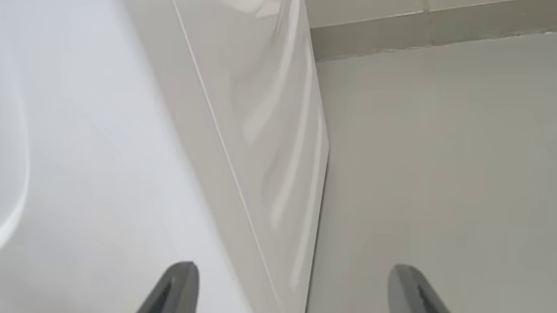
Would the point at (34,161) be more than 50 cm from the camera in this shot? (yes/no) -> No
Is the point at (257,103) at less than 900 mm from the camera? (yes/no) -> Yes
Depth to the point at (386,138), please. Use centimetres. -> 73.0
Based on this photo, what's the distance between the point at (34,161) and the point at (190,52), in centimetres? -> 11.0
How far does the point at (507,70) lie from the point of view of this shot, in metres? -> 0.802
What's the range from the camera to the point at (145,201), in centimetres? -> 28.7
